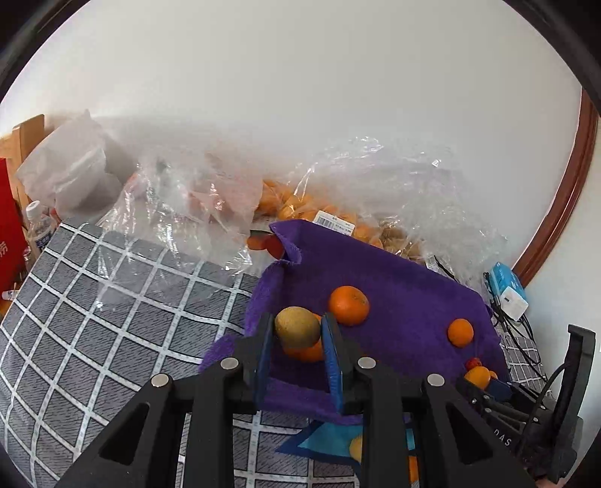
Depth estimate for the surface at [417, 260], please. I need it in inches. Number only. -> 12.5
What's the length of the vector from the surface at [244, 98] to the surface at [432, 359] in inches? Number only. -> 18.1
Which is the far one, the surface at [244, 98] or the surface at [488, 288]? -> surface at [488, 288]
Give me the depth of the surface at [432, 359]. I need it in inches. Number only. -> 8.5
What depth does the camera see the surface at [327, 295] at in inches? Number only. -> 9.7
Say how far the surface at [219, 130] is from the surface at [327, 295]. I need it in inches. Number only. -> 12.8
What is the distance between the camera and the surface at [219, 130] in inches? Number only. -> 13.3
